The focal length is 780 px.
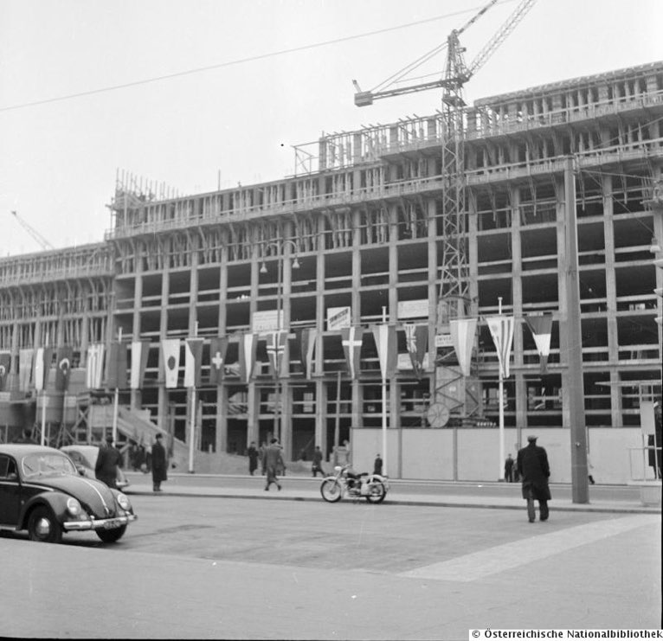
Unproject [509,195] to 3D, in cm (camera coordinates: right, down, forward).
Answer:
(1309, -917, 5775)

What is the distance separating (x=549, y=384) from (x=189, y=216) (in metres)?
37.2

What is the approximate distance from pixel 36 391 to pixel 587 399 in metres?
35.8

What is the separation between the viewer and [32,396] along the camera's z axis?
3631 cm

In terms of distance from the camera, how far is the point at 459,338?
43.1 meters

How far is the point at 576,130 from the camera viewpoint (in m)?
54.3

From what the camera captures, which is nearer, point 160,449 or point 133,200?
point 160,449

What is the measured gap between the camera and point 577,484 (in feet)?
66.8

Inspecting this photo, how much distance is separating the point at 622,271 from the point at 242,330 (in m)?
33.5

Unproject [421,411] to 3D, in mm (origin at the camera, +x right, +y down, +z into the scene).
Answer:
(6950, 7050, 60875)

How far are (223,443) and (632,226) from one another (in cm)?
3757

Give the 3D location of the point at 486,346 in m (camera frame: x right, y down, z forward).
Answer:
(11.44, 1.91, 57.78)

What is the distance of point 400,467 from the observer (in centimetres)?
3684

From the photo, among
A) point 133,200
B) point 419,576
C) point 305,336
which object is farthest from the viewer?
point 133,200

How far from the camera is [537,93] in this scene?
5606 cm

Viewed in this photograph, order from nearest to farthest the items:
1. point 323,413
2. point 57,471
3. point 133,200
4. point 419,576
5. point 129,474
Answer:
point 419,576, point 57,471, point 129,474, point 323,413, point 133,200

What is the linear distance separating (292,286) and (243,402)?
12.0 m

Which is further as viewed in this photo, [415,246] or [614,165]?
[415,246]

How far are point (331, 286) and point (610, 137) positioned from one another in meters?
26.0

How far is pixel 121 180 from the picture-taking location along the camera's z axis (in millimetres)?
65375

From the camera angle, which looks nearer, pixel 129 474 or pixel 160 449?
pixel 160 449

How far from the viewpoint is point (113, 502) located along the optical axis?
1351cm

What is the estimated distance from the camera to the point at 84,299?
54.8 m
